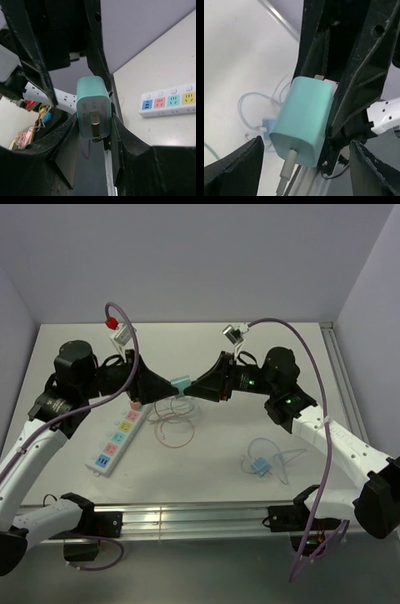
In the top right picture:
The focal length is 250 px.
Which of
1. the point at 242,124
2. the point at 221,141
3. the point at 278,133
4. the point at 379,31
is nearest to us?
the point at 278,133

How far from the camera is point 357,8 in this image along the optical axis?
181 millimetres

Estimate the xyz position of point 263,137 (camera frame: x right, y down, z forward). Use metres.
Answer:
(-0.083, 0.086, 0.543)

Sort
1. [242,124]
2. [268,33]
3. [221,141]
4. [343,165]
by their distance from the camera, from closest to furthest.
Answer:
[221,141]
[242,124]
[343,165]
[268,33]

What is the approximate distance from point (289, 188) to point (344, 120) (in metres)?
0.398

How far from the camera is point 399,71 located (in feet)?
2.604

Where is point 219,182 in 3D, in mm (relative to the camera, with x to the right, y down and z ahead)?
(-28, 29, 83)

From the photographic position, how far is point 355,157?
122mm

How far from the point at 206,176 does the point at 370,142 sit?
0.745 m

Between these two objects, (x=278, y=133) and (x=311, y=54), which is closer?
(x=278, y=133)

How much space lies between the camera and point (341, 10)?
0.612ft

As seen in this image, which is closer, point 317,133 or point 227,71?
point 317,133

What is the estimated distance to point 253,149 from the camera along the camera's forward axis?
0.412 ft

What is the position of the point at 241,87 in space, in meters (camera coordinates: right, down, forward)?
(-0.134, -0.022, 0.567)

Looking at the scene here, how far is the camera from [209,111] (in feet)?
1.624

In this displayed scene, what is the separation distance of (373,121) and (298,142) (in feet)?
1.390

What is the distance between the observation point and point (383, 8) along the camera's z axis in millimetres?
169

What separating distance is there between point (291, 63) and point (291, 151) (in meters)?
0.573

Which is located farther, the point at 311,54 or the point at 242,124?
the point at 242,124

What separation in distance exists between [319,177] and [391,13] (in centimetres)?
48.8

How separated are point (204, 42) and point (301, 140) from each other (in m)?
0.491

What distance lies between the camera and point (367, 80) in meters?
0.198

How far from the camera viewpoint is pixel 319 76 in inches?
7.42
